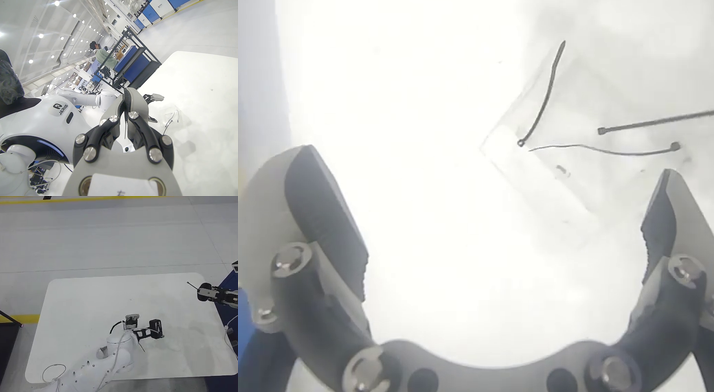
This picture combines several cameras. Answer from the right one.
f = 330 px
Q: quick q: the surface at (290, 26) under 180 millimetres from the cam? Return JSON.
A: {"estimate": false}
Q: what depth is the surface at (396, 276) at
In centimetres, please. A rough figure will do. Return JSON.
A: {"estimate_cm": 43}
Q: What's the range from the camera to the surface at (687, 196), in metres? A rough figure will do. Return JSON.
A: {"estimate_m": 0.11}
